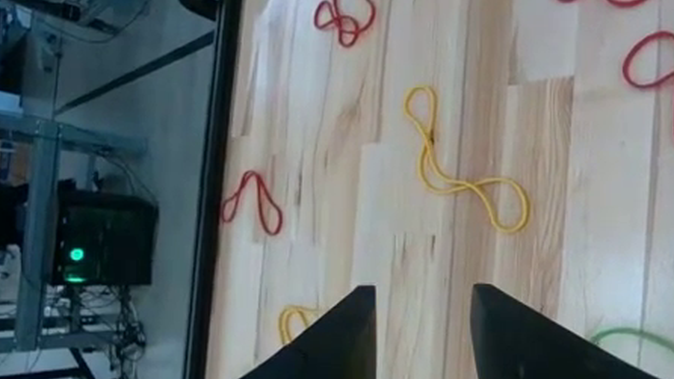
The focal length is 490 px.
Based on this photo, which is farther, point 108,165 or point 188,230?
point 108,165

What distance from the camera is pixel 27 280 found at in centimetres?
277.3

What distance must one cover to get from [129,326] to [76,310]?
39.4 cm

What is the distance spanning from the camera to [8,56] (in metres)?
5.334

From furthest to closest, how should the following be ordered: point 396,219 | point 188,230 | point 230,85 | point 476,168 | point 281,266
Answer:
1. point 188,230
2. point 230,85
3. point 281,266
4. point 396,219
5. point 476,168

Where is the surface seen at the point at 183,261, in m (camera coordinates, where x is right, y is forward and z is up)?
(-0.802, 2.648, -0.386)

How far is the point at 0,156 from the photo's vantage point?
9.572 feet

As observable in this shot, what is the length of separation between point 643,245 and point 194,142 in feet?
8.732

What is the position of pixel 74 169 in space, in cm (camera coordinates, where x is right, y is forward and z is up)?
(-175.3, 347.2, 12.6)

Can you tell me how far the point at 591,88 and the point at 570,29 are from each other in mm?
41

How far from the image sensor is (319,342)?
2.99 inches

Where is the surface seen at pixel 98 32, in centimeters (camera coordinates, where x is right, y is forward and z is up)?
(-191.9, 424.6, 127.0)

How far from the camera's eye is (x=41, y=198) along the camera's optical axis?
2.793 meters

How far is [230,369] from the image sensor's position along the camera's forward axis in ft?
1.704

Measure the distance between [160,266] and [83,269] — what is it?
390mm

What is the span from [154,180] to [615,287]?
309.3 centimetres

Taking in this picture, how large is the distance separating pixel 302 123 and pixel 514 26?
0.224 metres

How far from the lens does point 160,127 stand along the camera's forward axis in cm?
309.3

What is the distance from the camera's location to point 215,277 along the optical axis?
568mm

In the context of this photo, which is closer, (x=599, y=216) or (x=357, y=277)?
(x=599, y=216)

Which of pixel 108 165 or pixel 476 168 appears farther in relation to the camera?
pixel 108 165

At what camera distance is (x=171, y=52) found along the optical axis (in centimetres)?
310.3

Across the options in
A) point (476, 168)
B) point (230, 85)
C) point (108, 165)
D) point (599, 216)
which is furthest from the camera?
point (108, 165)
